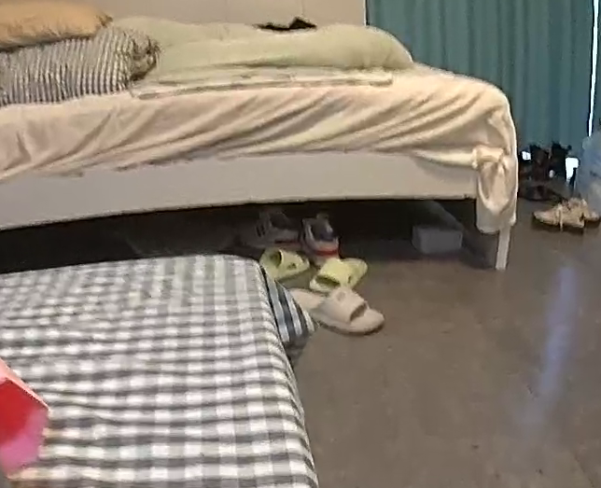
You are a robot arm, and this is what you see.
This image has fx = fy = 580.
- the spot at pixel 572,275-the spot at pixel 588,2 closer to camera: spot at pixel 572,275
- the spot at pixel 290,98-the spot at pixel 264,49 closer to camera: spot at pixel 290,98
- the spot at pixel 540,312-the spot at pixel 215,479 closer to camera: spot at pixel 215,479
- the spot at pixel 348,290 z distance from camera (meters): 1.55
